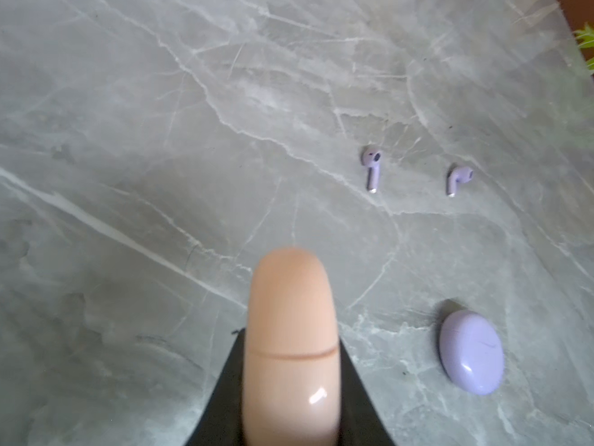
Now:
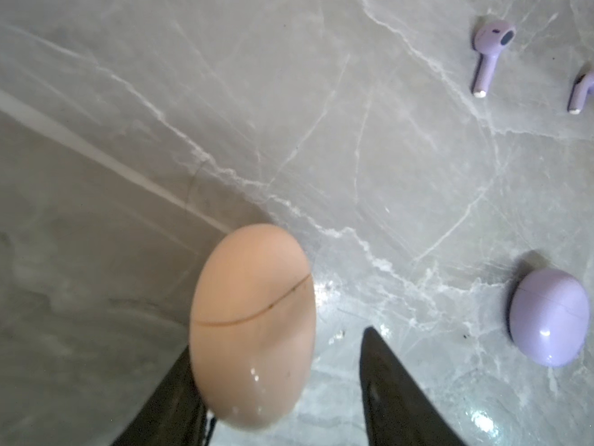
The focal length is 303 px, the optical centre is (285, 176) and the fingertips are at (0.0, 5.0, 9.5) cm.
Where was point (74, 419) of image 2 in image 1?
[108, 426]
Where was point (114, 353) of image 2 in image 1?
[137, 375]
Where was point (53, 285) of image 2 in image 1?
[104, 326]
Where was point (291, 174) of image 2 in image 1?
[250, 250]
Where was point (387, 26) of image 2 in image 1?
[303, 159]
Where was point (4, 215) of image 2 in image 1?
[83, 283]
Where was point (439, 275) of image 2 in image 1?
[370, 320]
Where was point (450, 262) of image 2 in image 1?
[377, 309]
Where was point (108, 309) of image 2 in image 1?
[135, 343]
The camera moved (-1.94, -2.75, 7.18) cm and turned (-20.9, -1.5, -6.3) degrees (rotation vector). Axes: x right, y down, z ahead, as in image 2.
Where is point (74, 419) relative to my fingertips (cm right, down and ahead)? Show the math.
Match in image 1: (108, 426)
Lens distortion: small
With the camera's turn undone = (108, 426) rotated by (20.9, 1.5, 6.3) degrees = (133, 261)
Parallax in y = 261 - 419 = -158 px
Pixels from centre = 261 - 176 = 85 px
Depth = (focal length × move down - pixels from centre × move ahead) / parallax = (303 × (-2.75) - 85 × 7.18) / (-158) = (-833.25 - 610.3) / (-158) = -1443.55 / (-158) = 9.1 cm
Right of the camera ≈ -6.4 cm
Down from the camera ≈ 6.8 cm
From the fingertips = (right, down, depth) - fingertips = (-6.4, 6.8, 9.1) - (0.0, 5.0, 9.5) = (-6.4, 1.8, -0.4) cm
Between the fingers? no
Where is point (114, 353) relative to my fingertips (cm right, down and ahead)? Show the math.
Match in image 1: (137, 375)
Lens distortion: small
With the camera's turn undone = (137, 375) rotated by (20.9, 1.5, 6.3) degrees = (154, 228)
Parallax in y = 228 - 353 = -125 px
Pixels from centre = 228 - 176 = 52 px
Depth = (focal length × move down - pixels from centre × move ahead) / parallax = (303 × (-2.75) - 52 × 7.18) / (-125) = (-833.25 - 373.36) / (-125) = -1206.61 / (-125) = 9.7 cm
Right of the camera ≈ -5.5 cm
Down from the camera ≈ 5.3 cm
From the fingertips = (right, down, depth) - fingertips = (-5.5, 5.3, 9.7) - (0.0, 5.0, 9.5) = (-5.5, 0.3, 0.2) cm
Between the fingers? no
